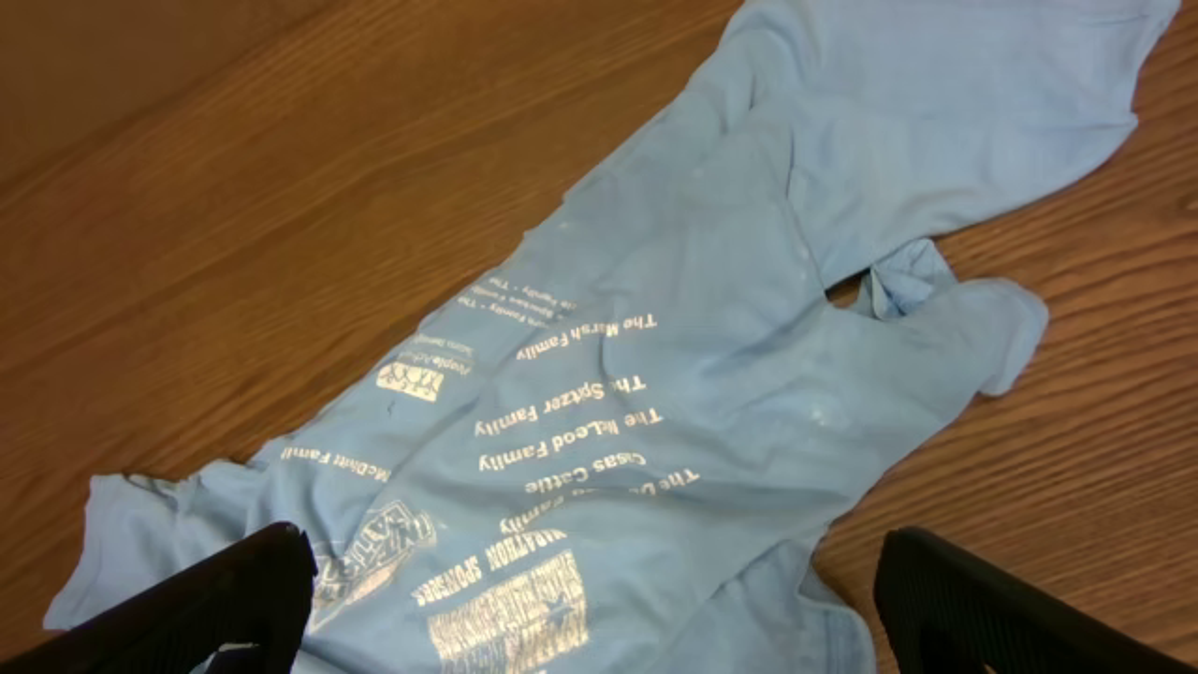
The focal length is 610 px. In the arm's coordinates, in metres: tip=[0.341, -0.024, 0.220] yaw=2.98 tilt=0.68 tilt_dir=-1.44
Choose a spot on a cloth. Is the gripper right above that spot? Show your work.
Cloth: at (584, 470)
Where the gripper would land: (695, 496)
Error right in the picture ~ -0.059 m
Error up in the picture ~ 0.013 m
Picture right, in the arm's axes = (cos(yaw), sin(yaw)) = (cos(2.98), sin(2.98)) = (-0.987, 0.161)
Picture up, in the arm's axes = (-sin(yaw), cos(yaw)) = (-0.161, -0.987)
Move = error right * picture right + error up * picture up = -0.059 * (-0.987, 0.161) + 0.013 * (-0.161, -0.987) = (0.056, -0.022) m
Goal = tip + move = (0.341, -0.024) + (0.056, -0.022) = (0.397, -0.046) m
Length of the move = sqrt(0.056**2 + (-0.022)**2) = 0.060 m
Lined up (within 0.02 m)? 0.060 >= 0.02, so no
